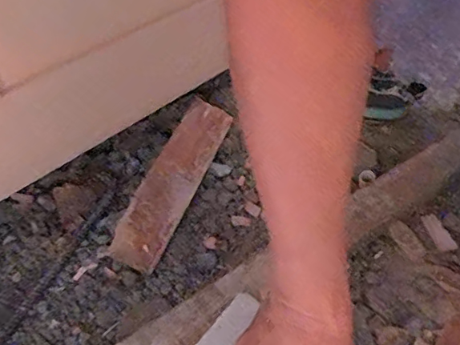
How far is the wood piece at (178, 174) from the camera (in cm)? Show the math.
Edges: (213, 105), (126, 264)
Actual span: about 26.0 cm
Span in pixels = sqrt((213 - 126)^2 + (264 - 105)^2) = 181 px
Focal length: about 500 px
Distance from the camera = focal length * actual span / span in pixels = 500 * 26.0 / 181 = 71.8 cm
